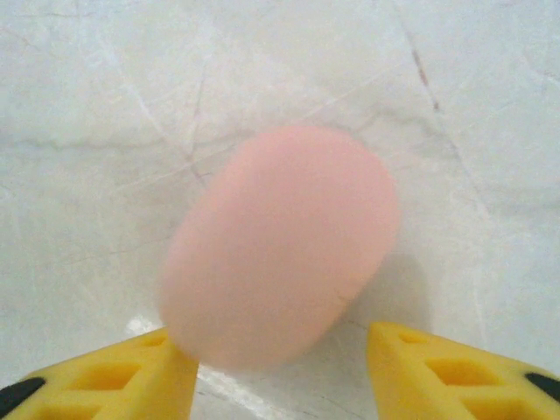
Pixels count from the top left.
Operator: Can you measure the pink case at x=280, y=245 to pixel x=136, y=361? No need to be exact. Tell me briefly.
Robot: They're about 4cm apart.
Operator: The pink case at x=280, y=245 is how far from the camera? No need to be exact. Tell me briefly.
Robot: 9cm.
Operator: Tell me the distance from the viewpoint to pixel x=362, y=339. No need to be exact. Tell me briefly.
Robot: The camera is 10cm from pixel x=362, y=339.
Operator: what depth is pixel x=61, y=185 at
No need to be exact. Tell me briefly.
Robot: Maybe 11cm.
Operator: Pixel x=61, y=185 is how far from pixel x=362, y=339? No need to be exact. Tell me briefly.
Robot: Just about 10cm.
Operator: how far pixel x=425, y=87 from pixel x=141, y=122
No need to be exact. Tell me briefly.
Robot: That's roughly 8cm.
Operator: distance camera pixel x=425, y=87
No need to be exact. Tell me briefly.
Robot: Approximately 9cm.
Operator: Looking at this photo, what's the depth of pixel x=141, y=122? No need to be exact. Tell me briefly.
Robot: Pixel x=141, y=122 sits about 10cm away.
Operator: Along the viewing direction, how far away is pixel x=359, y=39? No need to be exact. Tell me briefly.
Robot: 9cm from the camera.
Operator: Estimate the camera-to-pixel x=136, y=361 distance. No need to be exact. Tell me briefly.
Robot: It's roughly 7cm from the lens.
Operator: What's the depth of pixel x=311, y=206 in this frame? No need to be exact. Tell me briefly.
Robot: Pixel x=311, y=206 sits about 9cm away.
